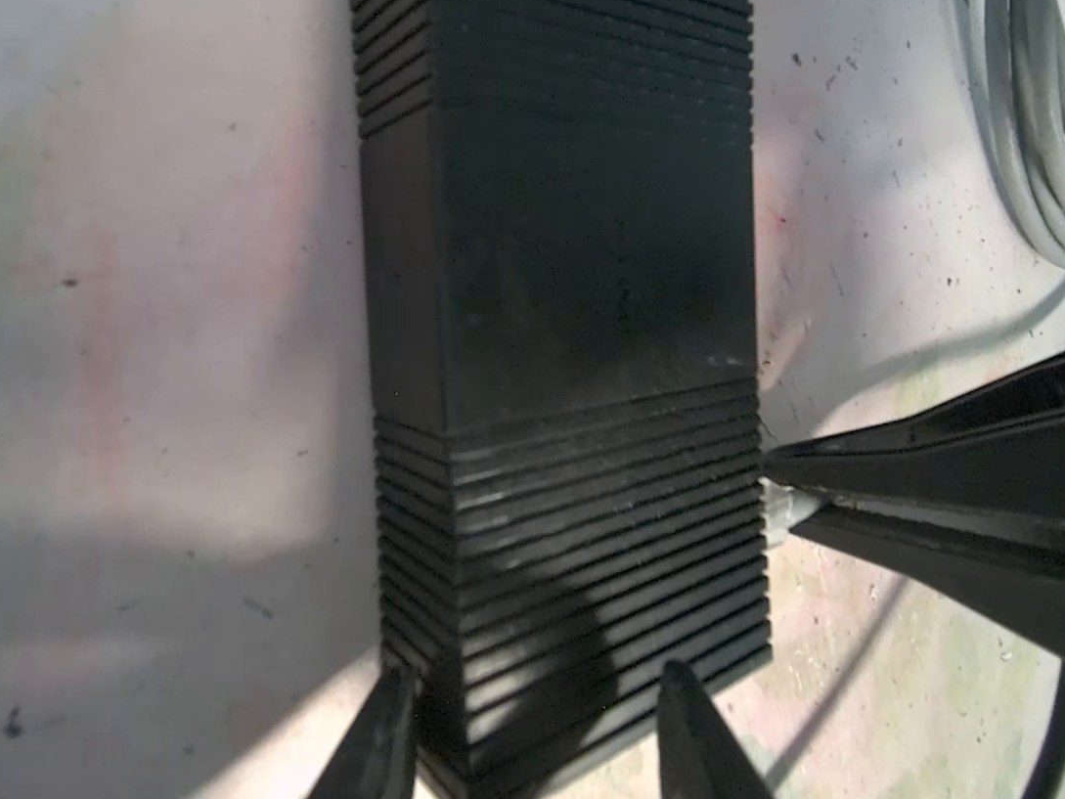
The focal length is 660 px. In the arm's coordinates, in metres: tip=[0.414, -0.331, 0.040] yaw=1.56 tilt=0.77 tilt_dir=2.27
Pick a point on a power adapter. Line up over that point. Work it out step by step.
Power adapter: pixel (554, 241)
Spot straight below the gripper: (526, 691)
Error right in the picture ≈ 0.004 m
Error up in the picture ≈ 0.060 m
Picture right, in the arm's axes = (cos(yaw), sin(yaw)) = (cos(1.56), sin(1.56)) = (0.011, 1.000)
Picture up, in the arm's axes = (-sin(yaw), cos(yaw)) = (-1.000, 0.011)
Move = error right × picture right + error up × picture up = 0.004 × (0.011, 1.000) + 0.060 × (-1.000, 0.011) = (-0.060, 0.005) m
Goal = tip + move = (0.414, -0.331) + (-0.060, 0.005) = (0.354, -0.326) m
Length of the move = √((-0.060)² + 0.005²) = 0.060 m
Lined up already (within 0.02 m)? 0.060 ≥ 0.02, so no
